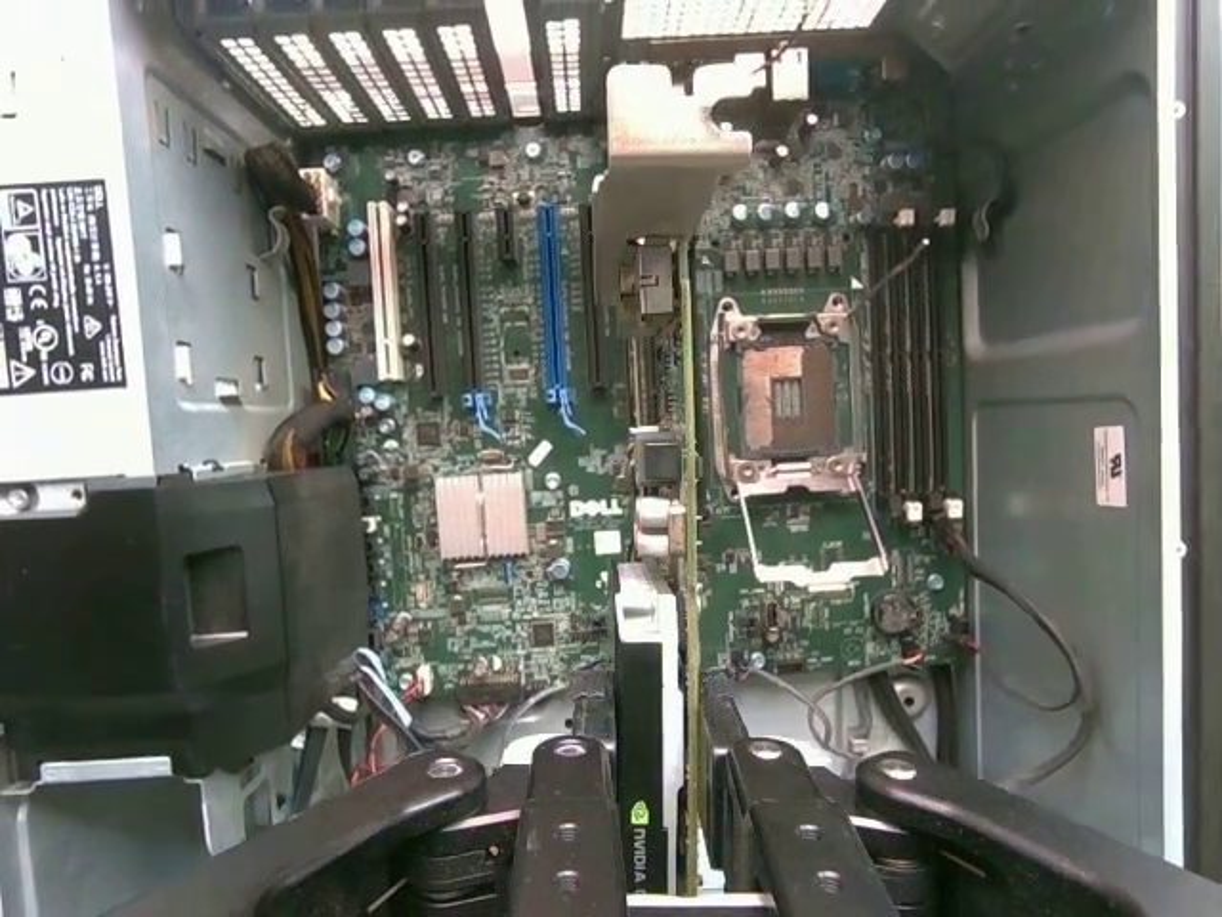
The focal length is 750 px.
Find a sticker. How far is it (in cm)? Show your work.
Location: (1110, 438)
Edge pixels: (1110, 426), (1110, 507)
Apparent size = 507 - 426 = 81 px
Real size ≈ 3.0 cm
Depth = focal length × real size / apparent size = 750 × 3.0 / 81 = 27.8 cm
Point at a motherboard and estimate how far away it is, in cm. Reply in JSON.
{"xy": [520, 447], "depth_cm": 38.1}
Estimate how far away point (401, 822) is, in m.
0.089
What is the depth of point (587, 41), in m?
0.294
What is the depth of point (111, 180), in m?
0.230
